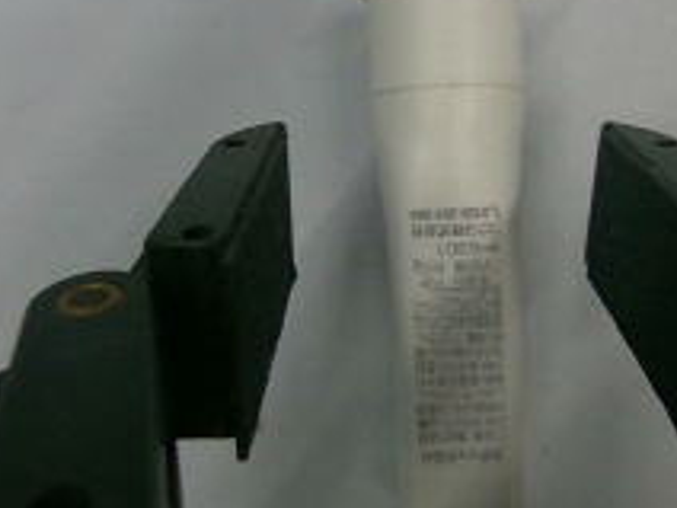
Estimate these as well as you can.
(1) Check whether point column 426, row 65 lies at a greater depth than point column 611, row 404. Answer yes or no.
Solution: No
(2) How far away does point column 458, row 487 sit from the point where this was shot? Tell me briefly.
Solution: The camera is separated from point column 458, row 487 by 0.108 m.
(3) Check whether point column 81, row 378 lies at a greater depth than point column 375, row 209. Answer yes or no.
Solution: No
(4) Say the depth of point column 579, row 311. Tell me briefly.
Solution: Point column 579, row 311 appears at a camera distance of 0.123 m.
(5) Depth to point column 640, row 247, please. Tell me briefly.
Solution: From where the picture was taken, point column 640, row 247 is about 0.086 m away.
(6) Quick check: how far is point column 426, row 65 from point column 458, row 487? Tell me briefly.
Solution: Measured in 3D, the distance from point column 426, row 65 to point column 458, row 487 is 0.064 m.
